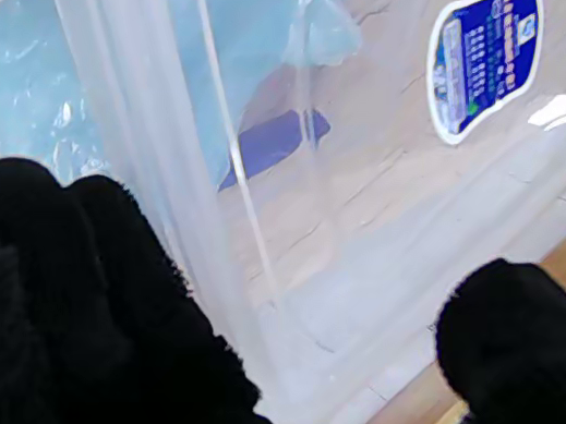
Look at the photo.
[request] With the spot at pixel <77, 355> as zero, what's the depth of the spot at pixel <402, 387>? Measure in centimeters. Round it.
[reply] 40
[request] Any idea how far the spot at pixel <71, 342> is from the spot at pixel <75, 223>? Measure in centimeters. Round it.
[reply] 2
[request] Can you tell how far the spot at pixel <71, 342> is from the camera? Measure in centimeters. Round it.
[reply] 9
[request] distance the spot at pixel <105, 213> and the spot at pixel <226, 414>
Measure in centimeters. Round it.
[reply] 4
[request] Give the depth of the spot at pixel <75, 223> relative to the camera. Measure in centimeters. Round it.
[reply] 10
